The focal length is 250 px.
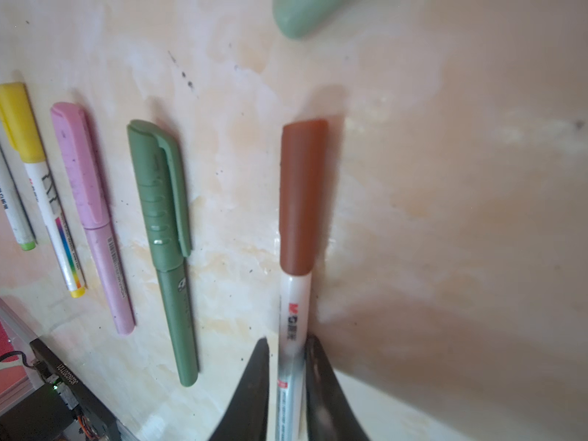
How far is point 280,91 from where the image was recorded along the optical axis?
68mm

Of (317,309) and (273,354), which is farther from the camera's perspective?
(273,354)

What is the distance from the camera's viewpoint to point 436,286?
68mm

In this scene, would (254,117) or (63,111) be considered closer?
(254,117)

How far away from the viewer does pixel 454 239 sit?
0.062 meters

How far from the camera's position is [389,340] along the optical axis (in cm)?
8.1

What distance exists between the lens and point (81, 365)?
28.8cm

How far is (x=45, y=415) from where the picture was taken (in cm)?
31.2

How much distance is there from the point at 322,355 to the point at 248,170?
63 mm

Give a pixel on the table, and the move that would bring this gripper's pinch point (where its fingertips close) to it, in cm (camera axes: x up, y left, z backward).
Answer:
(465, 214), offset (4.8, -4.4, 3.7)

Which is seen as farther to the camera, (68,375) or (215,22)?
(68,375)

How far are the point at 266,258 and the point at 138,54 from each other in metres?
0.086

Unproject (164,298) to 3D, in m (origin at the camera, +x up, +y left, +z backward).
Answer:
(-0.035, 0.062, -0.118)

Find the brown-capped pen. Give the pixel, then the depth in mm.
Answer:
(303,199), 66 mm

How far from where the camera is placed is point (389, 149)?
0.061m

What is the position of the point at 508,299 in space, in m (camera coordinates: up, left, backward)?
(-0.018, -0.051, -0.061)

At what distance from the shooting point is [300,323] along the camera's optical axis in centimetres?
8.4

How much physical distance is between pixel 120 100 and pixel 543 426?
0.566ft

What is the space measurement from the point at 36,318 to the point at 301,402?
0.412 metres
